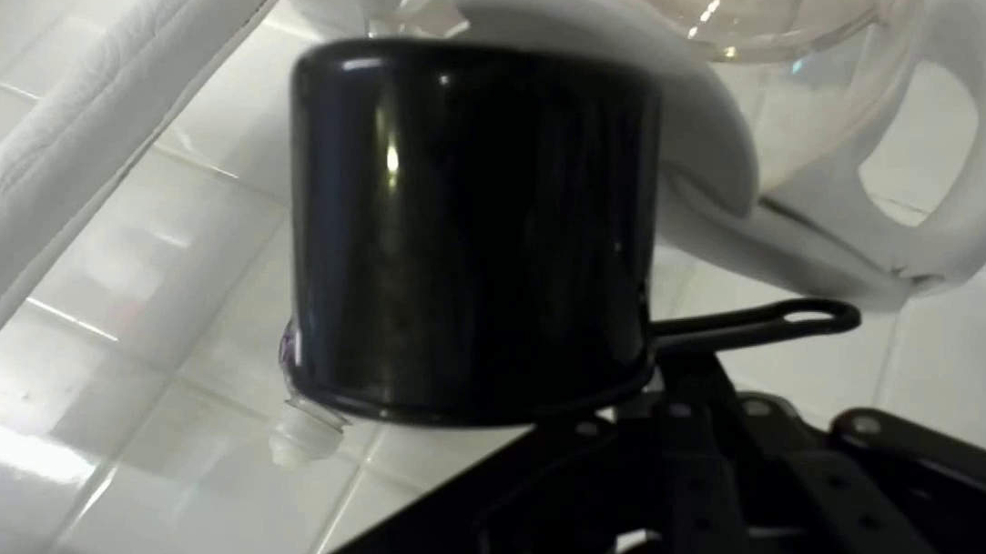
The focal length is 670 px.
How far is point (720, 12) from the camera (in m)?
0.260
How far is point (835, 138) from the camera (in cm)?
17.6
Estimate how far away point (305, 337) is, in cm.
12.1
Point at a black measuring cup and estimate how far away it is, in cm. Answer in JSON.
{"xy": [474, 239], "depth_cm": 11.1}
